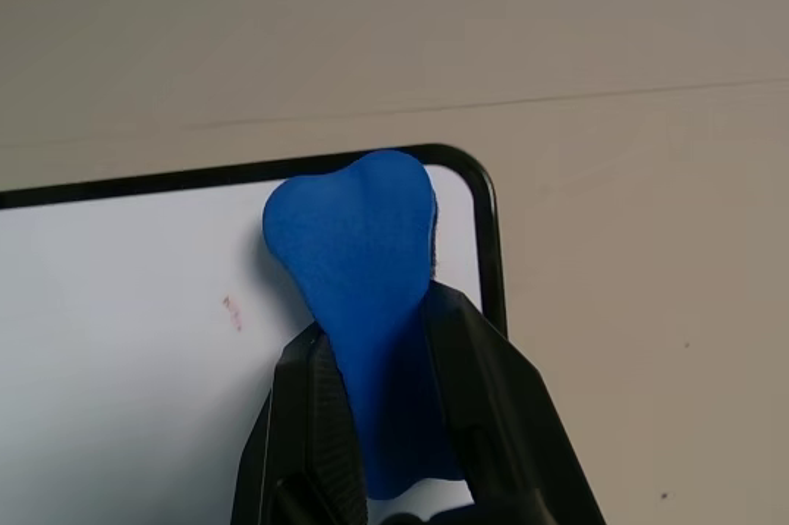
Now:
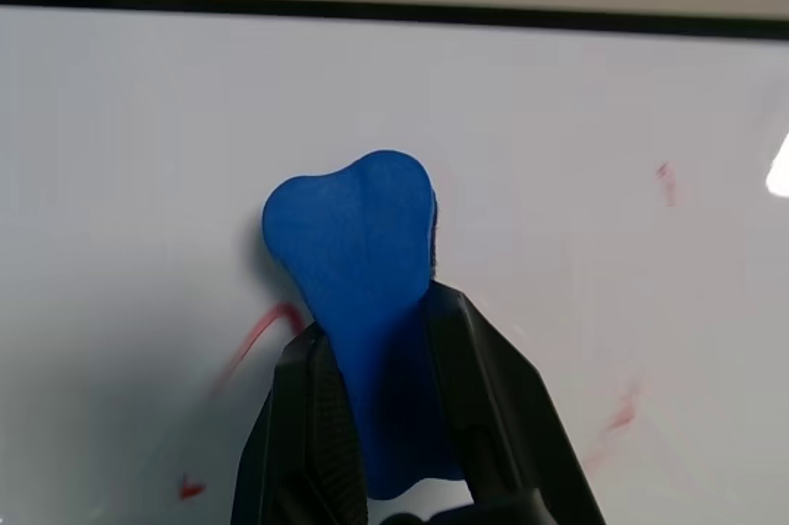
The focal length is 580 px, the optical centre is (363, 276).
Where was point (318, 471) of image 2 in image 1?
on the gripper
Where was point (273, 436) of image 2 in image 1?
on the gripper
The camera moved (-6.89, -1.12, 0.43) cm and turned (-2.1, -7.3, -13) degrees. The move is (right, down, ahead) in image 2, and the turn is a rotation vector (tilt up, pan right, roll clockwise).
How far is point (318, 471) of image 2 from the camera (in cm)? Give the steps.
Same point in image 1: it moves with the camera, so can't triangulate
Depth by eye ≈ 8.8 cm
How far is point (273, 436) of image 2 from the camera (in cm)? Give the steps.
Same point in image 1: it moves with the camera, so can't triangulate
Depth by eye ≈ 9.3 cm
